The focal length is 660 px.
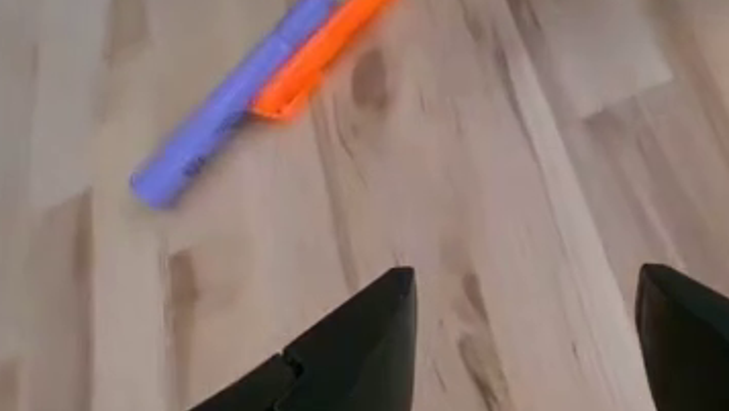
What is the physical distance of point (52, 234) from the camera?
35.2 cm

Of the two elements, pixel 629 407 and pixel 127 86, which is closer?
pixel 629 407

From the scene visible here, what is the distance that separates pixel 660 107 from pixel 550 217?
53mm

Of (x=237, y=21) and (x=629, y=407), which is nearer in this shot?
(x=629, y=407)

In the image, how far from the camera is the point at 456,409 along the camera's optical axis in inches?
8.52

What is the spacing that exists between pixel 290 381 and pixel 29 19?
43.6cm

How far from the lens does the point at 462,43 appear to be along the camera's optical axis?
10.37 inches

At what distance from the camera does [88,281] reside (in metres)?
0.327

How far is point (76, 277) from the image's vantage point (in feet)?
1.088

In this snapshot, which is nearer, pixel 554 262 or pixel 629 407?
pixel 629 407

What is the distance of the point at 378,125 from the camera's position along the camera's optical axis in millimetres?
271

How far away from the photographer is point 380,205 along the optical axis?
25.8 centimetres

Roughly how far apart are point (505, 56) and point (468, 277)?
0.088 m

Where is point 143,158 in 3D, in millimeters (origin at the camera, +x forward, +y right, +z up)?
(337, -104, 23)

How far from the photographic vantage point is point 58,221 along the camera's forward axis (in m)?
0.353

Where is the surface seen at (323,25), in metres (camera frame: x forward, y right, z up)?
(0.293, -0.017, 0.079)

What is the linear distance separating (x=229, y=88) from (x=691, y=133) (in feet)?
0.629
